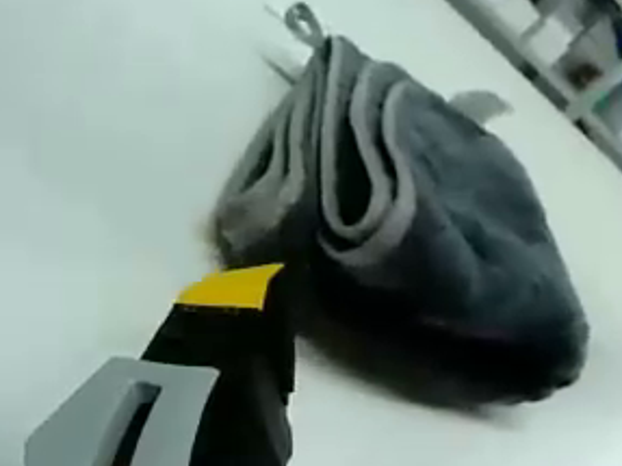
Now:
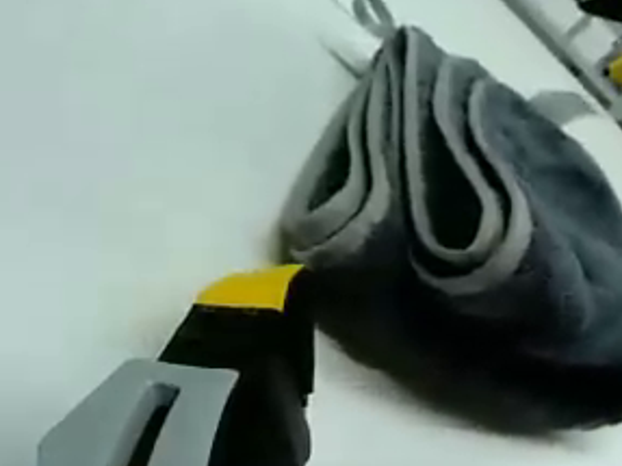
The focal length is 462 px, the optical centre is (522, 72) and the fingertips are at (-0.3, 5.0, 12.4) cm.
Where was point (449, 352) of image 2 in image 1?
[359, 322]
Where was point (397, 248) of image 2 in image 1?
[310, 229]
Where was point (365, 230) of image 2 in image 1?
[280, 211]
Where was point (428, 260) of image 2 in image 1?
[332, 237]
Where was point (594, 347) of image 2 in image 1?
[489, 319]
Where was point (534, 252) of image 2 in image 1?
[415, 229]
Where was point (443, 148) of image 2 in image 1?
[352, 141]
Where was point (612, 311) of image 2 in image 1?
[505, 286]
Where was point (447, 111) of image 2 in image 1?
[362, 110]
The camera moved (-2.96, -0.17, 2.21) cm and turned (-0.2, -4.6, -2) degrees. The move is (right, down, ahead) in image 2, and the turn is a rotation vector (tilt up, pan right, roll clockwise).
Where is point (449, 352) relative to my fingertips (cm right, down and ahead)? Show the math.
Match in image 1: (359, 322)
Lens distortion: too large to triangulate
Depth ~ 14.2 cm
Right of the camera ~ -2.6 cm
Down from the camera ~ 10.0 cm
From the fingertips = (right, down, depth) - fingertips = (-2.6, 10.0, 14.2) - (-0.3, 5.0, 12.4) = (-2.3, 5.0, 1.8) cm
Between the fingers? no
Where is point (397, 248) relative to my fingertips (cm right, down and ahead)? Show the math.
Match in image 1: (310, 229)
Lens distortion: too large to triangulate
Depth ~ 13.6 cm
Right of the camera ~ -4.0 cm
Down from the camera ~ 5.6 cm
From the fingertips = (right, down, depth) - fingertips = (-4.0, 5.6, 13.6) - (-0.3, 5.0, 12.4) = (-3.7, 0.6, 1.2) cm
Between the fingers? maybe
